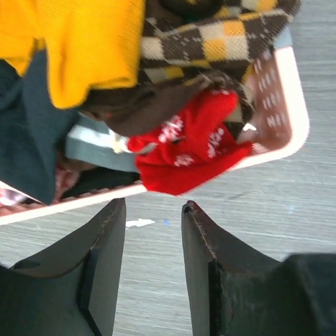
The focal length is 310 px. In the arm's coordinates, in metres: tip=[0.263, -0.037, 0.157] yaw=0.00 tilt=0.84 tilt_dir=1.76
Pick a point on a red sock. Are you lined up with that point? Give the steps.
Red sock: at (172, 176)
Where the gripper would land if lowered straight down: (168, 191)
Offset right in the picture ≈ 0.003 m
Offset up in the picture ≈ 0.009 m
Picture right, in the arm's axes = (cos(yaw), sin(yaw)) = (cos(0.00), sin(0.00)) = (1.000, 0.000)
Picture up, in the arm's axes = (-sin(yaw), cos(yaw)) = (0.000, 1.000)
Move = offset right × picture right + offset up × picture up = 0.003 × (1.000, 0.000) + 0.009 × (0.000, 1.000) = (0.003, 0.009) m
Goal = tip + move = (0.263, -0.037) + (0.003, 0.009) = (0.266, -0.028) m
Length of the move = √(0.003² + 0.009²) = 0.009 m
Lined up (within 0.02 m)? 0.009 < 0.02, so yes
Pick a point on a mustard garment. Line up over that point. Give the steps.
Mustard garment: at (72, 41)
Where the gripper would land if lowered straight down: (168, 191)
Offset right in the picture ≈ -0.047 m
Offset up in the picture ≈ 0.085 m
Picture right, in the arm's axes = (cos(yaw), sin(yaw)) = (cos(0.00), sin(0.00)) = (1.000, 0.000)
Picture up, in the arm's axes = (-sin(yaw), cos(yaw)) = (0.000, 1.000)
Move = offset right × picture right + offset up × picture up = -0.047 × (1.000, 0.000) + 0.085 × (0.000, 1.000) = (-0.047, 0.085) m
Goal = tip + move = (0.263, -0.037) + (-0.047, 0.085) = (0.216, 0.048) m
Length of the move = √((-0.047)² + 0.085²) = 0.097 m
Lined up before moving (within 0.02 m)? 0.097 ≥ 0.02, so no
